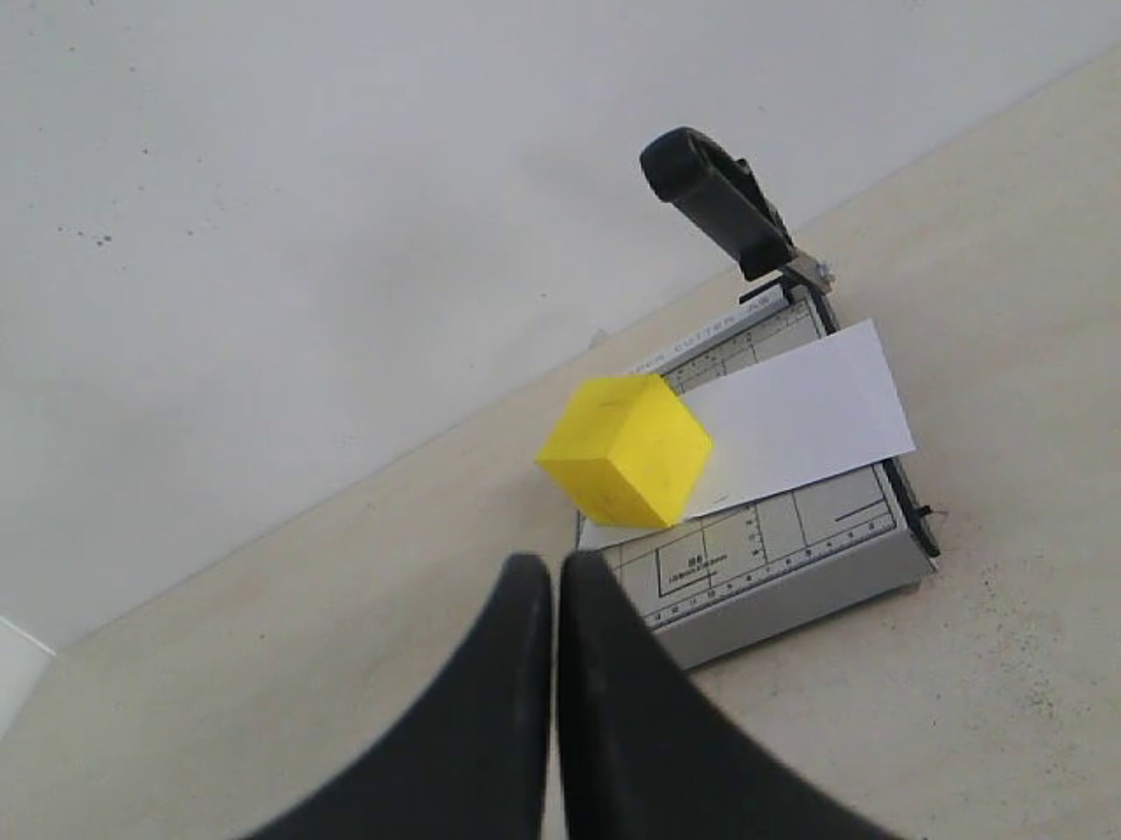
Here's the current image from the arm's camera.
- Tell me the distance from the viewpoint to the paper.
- That's 45.8 cm.
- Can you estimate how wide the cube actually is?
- That'd be about 8.1 cm.
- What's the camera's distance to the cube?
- Its depth is about 44.2 cm.
